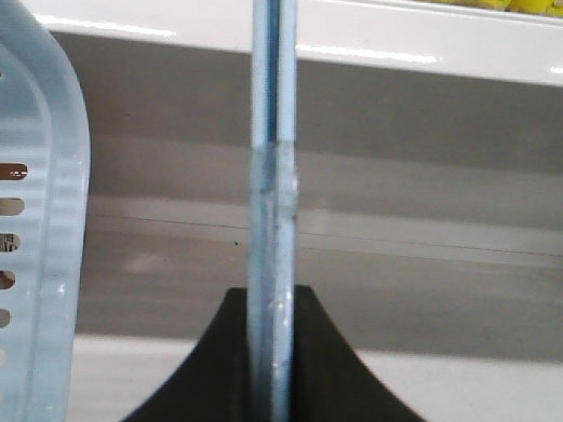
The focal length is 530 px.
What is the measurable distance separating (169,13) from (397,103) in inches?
13.74

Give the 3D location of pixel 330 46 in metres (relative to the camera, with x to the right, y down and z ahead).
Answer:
(0.023, -0.078, 0.248)

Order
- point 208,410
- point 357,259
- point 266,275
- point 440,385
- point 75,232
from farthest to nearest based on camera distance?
point 357,259 > point 440,385 > point 75,232 > point 266,275 > point 208,410

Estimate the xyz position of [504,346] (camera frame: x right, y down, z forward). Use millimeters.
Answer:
(218, 133, 534)

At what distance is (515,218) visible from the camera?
0.69 meters

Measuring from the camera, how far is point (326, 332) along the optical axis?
0.321ft

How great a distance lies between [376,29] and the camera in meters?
0.25

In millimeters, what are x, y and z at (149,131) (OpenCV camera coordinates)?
(-137, -83, 546)

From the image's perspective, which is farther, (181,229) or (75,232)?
(181,229)

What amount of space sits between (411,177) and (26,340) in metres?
0.45

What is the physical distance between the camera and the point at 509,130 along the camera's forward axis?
57.8cm

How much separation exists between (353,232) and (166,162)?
24.1 centimetres

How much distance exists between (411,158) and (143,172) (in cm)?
28.8

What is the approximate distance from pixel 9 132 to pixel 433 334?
43.9 centimetres

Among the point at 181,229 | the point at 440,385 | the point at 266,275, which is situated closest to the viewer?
the point at 266,275

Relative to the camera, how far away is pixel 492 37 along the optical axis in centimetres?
25.5

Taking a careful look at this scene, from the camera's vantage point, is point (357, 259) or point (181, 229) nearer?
point (181, 229)

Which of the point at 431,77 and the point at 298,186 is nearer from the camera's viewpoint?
the point at 431,77

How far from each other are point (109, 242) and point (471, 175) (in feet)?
1.38

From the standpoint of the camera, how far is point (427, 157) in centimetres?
58.0

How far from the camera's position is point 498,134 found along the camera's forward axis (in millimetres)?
579

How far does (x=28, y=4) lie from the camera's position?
22.1cm

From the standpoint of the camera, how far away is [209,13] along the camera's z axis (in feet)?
0.80
